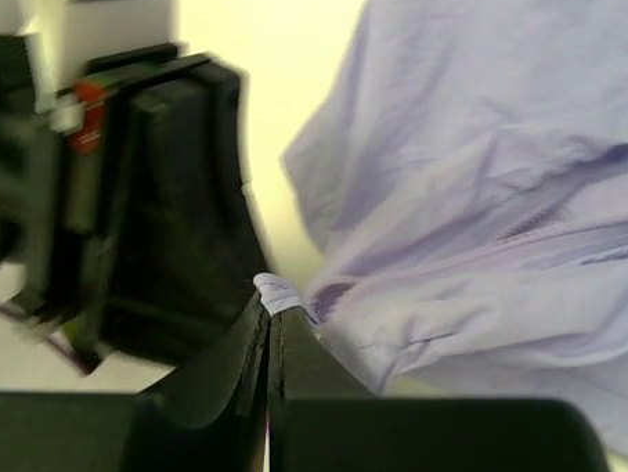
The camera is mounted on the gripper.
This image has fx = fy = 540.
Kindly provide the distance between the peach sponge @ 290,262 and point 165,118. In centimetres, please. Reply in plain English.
I don't see the peach sponge anywhere in the frame.

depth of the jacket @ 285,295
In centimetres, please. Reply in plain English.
From where the picture was taken, the jacket @ 285,295 is about 13.8 cm away.

